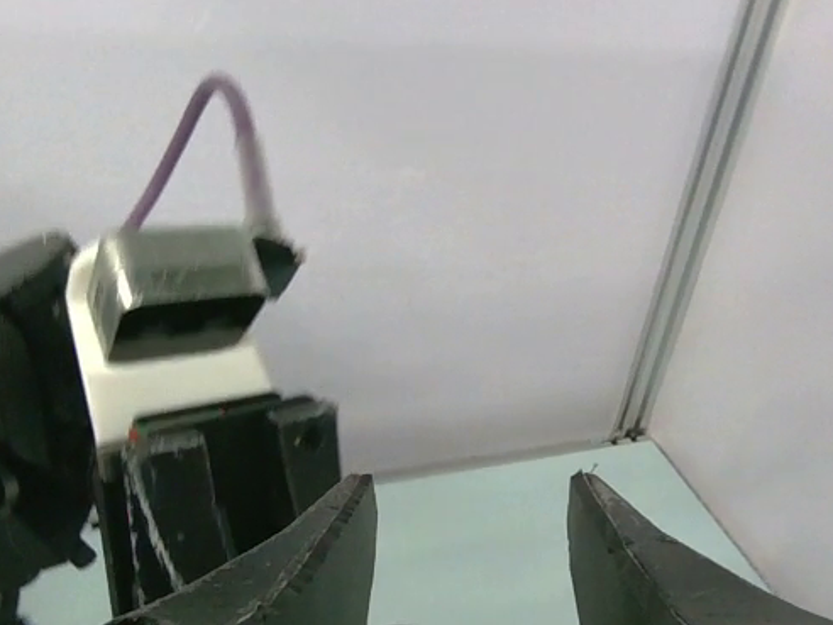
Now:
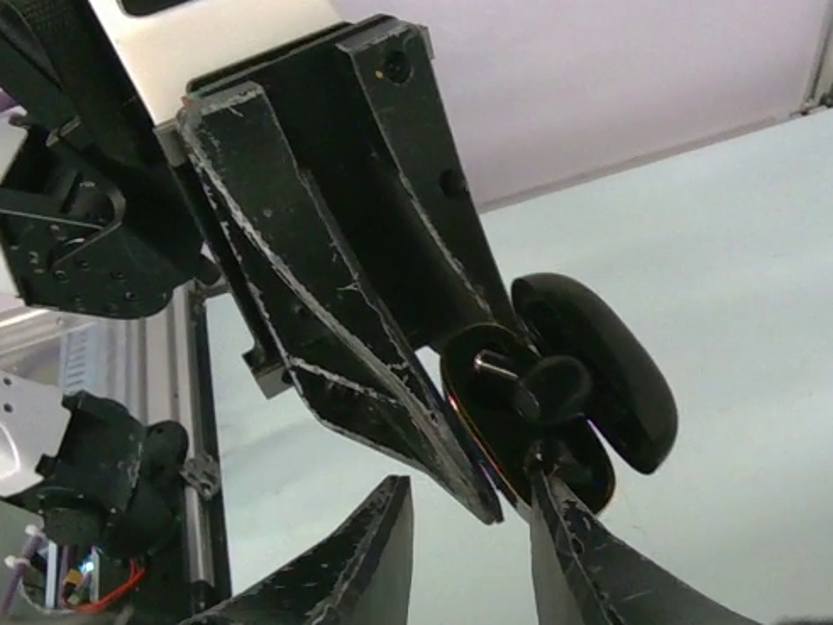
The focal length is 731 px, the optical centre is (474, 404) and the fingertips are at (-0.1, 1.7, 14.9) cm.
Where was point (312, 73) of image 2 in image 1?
[243, 431]
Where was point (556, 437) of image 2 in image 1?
out of view
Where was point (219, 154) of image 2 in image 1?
[154, 485]
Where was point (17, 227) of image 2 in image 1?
out of view
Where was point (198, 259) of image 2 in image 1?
[76, 545]
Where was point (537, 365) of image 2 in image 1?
out of view
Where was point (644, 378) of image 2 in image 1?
out of view
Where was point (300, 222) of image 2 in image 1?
[206, 548]
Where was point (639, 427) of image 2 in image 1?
out of view
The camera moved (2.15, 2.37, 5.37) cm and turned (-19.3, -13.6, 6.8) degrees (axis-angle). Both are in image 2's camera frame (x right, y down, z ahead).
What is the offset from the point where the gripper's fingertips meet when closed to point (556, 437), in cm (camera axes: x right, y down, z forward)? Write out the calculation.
Match in image 1: out of view, so can't triangulate
Estimated depth ≈ 15.9 cm
Right of the camera = (x - centre x) · depth / focal length = (556 - 474) · 15.9 / 731 = 1.8 cm
Down from the camera = (y - centre y) · depth / focal length = (437 - 404) · 15.9 / 731 = 0.7 cm
From the fingertips = (right, down, depth) - fingertips = (1.8, 0.7, 15.9) - (-0.1, 1.7, 14.9) = (1.9, -1.0, 1.0) cm
Between the fingers? maybe
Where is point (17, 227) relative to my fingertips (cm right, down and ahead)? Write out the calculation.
Match in image 1: out of view, so can't triangulate
Estimated depth ≈ 27.8 cm
Right of the camera ≈ -17.6 cm
Down from the camera ≈ -6.8 cm
From the fingertips = (right, down, depth) - fingertips = (-17.6, -6.8, 27.8) - (-0.1, 1.7, 14.9) = (-17.5, -8.5, 12.9) cm
Between the fingers? no
